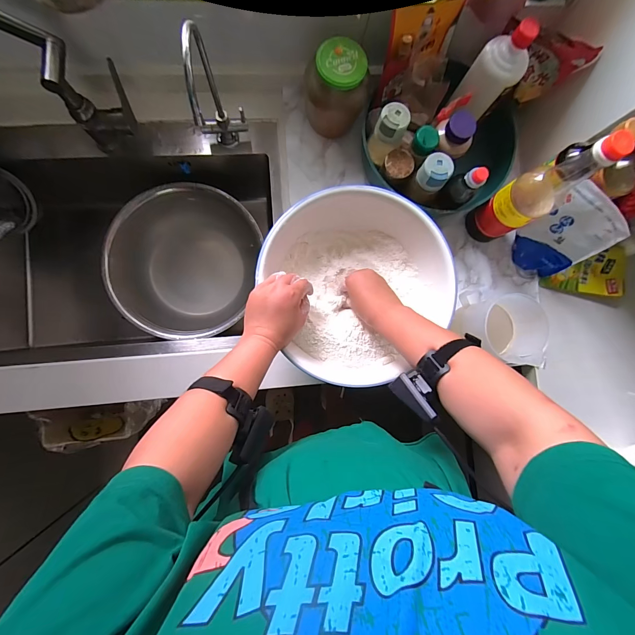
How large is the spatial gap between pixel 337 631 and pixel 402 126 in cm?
59.6

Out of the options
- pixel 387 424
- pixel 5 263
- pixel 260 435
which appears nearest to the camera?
pixel 260 435

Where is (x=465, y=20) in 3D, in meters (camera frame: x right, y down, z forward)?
(0.254, -0.509, 0.547)

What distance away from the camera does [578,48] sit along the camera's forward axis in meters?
0.504

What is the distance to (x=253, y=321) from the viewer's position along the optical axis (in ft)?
1.557

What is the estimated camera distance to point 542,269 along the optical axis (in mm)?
649

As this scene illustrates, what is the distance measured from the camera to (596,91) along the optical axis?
1.671 ft

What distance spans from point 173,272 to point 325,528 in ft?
2.235

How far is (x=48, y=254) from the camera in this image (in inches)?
31.97

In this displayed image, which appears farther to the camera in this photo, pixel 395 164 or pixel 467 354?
pixel 395 164

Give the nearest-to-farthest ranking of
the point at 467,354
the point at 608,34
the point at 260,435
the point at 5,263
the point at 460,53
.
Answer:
the point at 467,354 < the point at 260,435 < the point at 608,34 < the point at 460,53 < the point at 5,263

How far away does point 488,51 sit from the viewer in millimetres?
502

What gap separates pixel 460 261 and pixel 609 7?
0.414 m

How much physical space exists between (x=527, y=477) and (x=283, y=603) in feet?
0.736

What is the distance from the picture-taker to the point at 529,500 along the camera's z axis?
0.871 ft

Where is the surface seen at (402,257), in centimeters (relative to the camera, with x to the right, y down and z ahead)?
(16.2, -11.4, 60.5)

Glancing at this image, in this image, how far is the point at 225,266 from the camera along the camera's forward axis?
79.4cm

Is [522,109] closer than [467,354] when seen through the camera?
No

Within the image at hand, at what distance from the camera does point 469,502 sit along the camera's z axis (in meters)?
0.244

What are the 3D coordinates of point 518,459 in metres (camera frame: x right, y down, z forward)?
(0.189, 0.133, 0.300)

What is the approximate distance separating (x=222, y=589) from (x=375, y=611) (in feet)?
0.284

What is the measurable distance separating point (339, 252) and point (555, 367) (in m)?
0.540

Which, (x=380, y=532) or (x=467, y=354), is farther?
(x=467, y=354)
